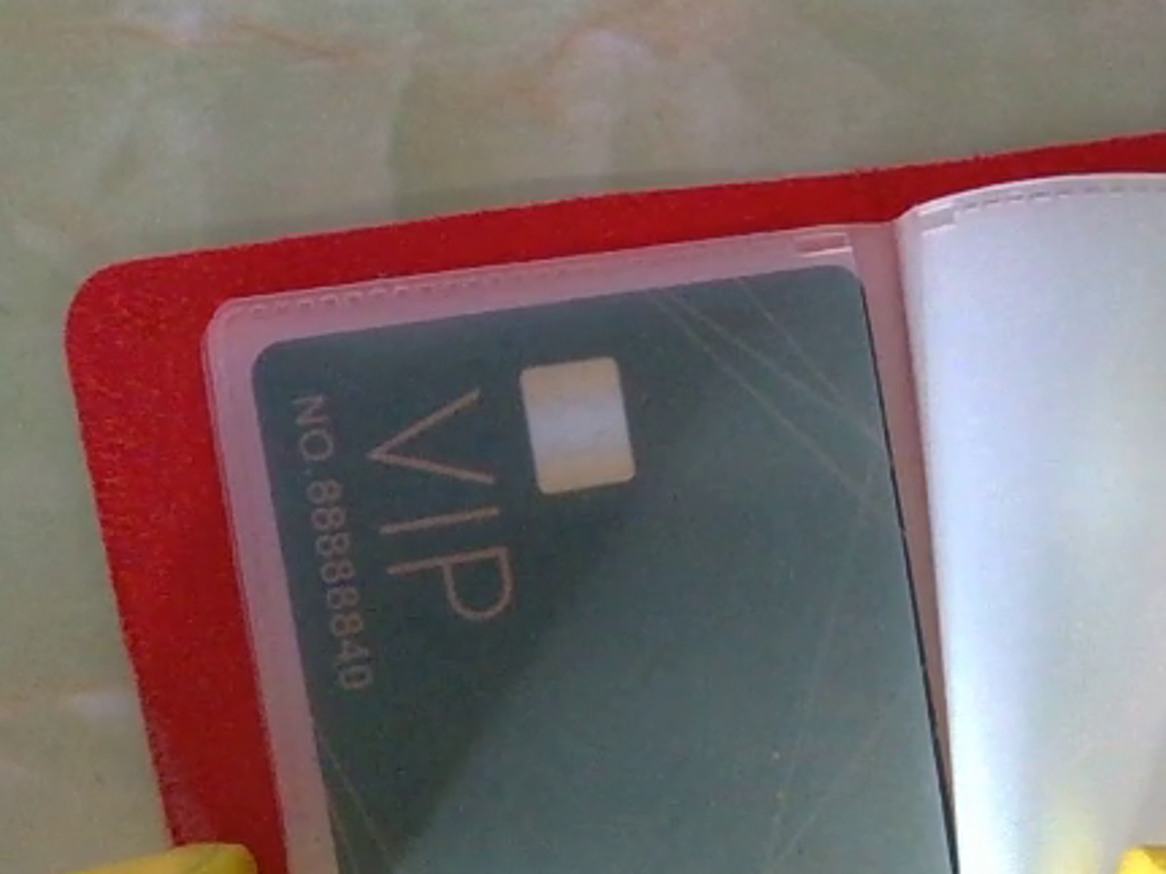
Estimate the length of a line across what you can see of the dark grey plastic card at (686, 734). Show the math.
Real span ≈ 5.4 cm
Endpoints: (328, 793), (926, 696)
Apparent span = √((926 − 328)² + (793 − 696)²) = 606 px
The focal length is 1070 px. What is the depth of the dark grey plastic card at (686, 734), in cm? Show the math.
Distance = focal length × real span / apparent span = 1070 × 5.4 / 606 = 9.5 cm
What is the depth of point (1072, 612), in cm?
9.7
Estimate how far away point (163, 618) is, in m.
0.093
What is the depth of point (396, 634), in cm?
9.3
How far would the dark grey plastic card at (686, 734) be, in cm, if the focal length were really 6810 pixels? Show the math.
Distance = focal length × real span / apparent span = 6810 × 5.4 / 606 = 60.7 cm
